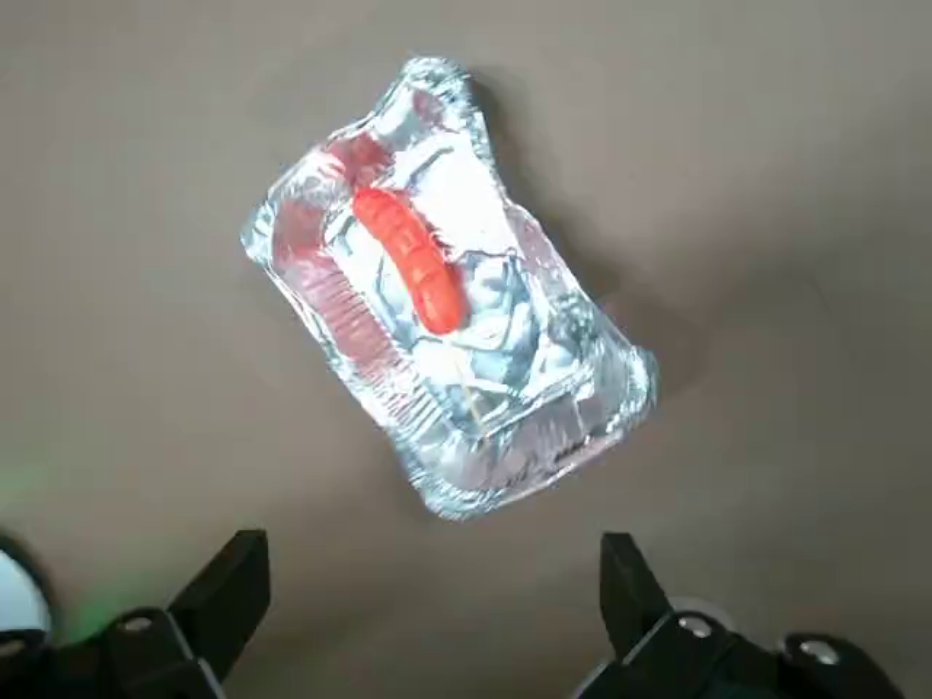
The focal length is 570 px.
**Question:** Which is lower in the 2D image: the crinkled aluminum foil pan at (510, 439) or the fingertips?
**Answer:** In the 2D image, the fingertips appear lower than the crinkled aluminum foil pan at (510, 439).

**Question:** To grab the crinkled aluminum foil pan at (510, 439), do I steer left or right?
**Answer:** right

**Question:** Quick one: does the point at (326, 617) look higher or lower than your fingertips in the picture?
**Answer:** In the picture, the point at (326, 617) appears lower than the fingertips.

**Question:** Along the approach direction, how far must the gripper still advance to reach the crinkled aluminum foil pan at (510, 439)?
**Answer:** Close to 19 centimetres.

